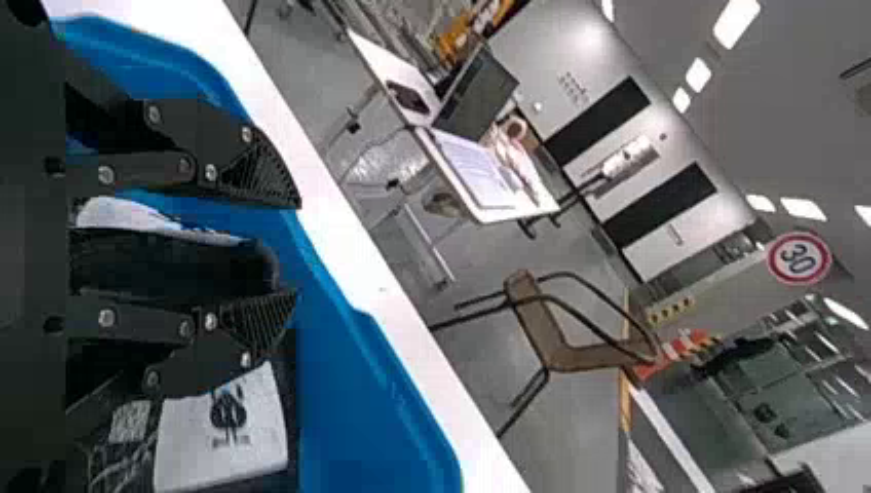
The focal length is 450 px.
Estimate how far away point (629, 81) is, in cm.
823.6
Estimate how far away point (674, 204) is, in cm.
882.9
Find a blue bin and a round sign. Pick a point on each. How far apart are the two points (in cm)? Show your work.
Blue bin: pixel (372, 446), depth ≈ 25.9 cm
Round sign: pixel (800, 253), depth ≈ 384.3 cm
Offset across the image ≈ 315.0 cm
Depth offset = 384.3 − 25.9 = 358.4 cm
Straight-line distance = √(offset across the image² + depth offset²) = √(315.0² + 358.4²) = 477.2 cm
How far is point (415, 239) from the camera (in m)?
2.401
